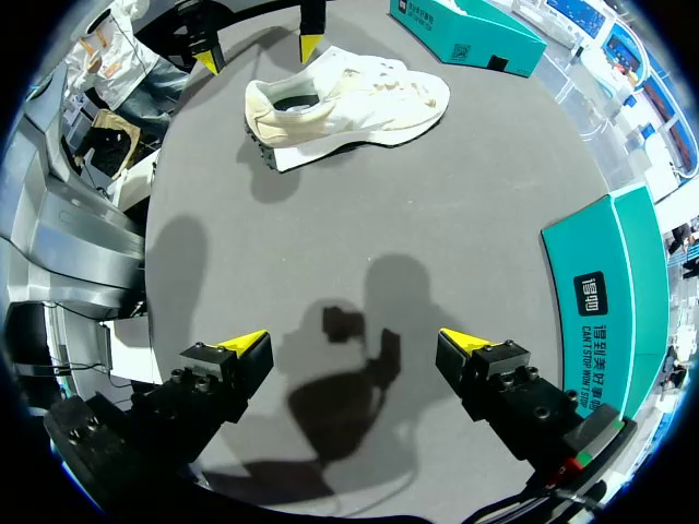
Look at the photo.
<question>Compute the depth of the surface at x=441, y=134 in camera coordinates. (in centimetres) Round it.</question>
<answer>30</answer>
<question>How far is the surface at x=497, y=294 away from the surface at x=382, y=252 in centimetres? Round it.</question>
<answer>16</answer>
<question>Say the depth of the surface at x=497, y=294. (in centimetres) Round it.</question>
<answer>25</answer>
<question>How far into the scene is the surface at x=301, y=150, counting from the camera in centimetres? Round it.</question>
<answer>27</answer>
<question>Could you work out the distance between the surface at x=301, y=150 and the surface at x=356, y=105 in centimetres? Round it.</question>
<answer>9</answer>
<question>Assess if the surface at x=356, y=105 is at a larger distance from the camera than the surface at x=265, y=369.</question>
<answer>Yep</answer>
